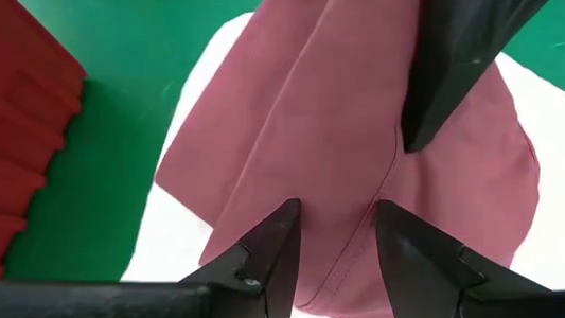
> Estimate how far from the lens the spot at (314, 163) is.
The depth is 4.4 in.
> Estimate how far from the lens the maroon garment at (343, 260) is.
The depth is 4.5 in.
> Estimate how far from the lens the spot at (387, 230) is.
The depth is 3.6 in.
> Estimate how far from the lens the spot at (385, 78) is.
The depth is 4.2 in.
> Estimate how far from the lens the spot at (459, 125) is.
The depth is 5.1 in.
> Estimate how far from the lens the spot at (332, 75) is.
The depth is 4.3 in.
